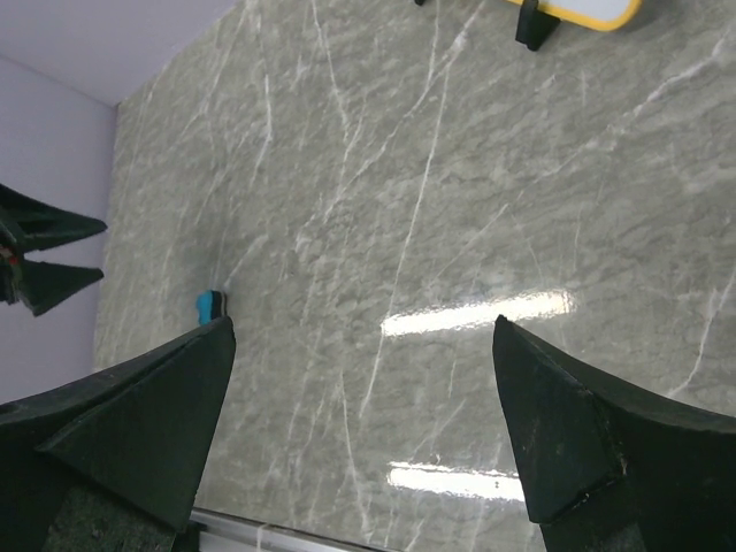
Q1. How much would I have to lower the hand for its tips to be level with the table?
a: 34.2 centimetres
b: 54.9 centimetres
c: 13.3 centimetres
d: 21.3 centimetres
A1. d

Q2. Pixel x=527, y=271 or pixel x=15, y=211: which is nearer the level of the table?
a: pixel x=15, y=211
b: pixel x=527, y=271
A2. b

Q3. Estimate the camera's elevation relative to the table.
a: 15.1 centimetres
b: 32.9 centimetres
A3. b

